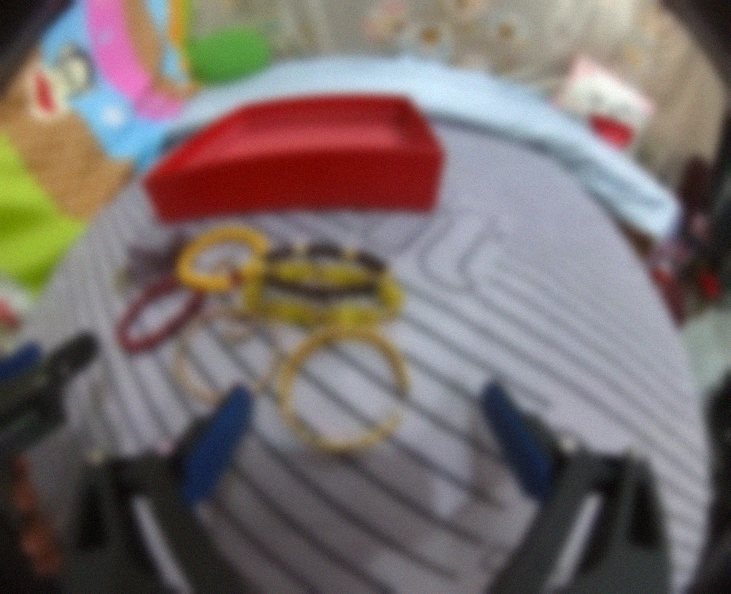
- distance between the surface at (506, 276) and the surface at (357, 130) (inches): 11.2
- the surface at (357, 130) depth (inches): 12.7
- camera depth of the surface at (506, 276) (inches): 6.5
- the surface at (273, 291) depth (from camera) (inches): 6.2
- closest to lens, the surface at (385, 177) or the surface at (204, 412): surface at (204, 412)
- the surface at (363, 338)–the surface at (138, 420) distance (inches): 5.2
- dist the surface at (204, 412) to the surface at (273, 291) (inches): 3.0
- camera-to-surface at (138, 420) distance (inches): 4.1
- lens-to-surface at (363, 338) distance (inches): 5.5
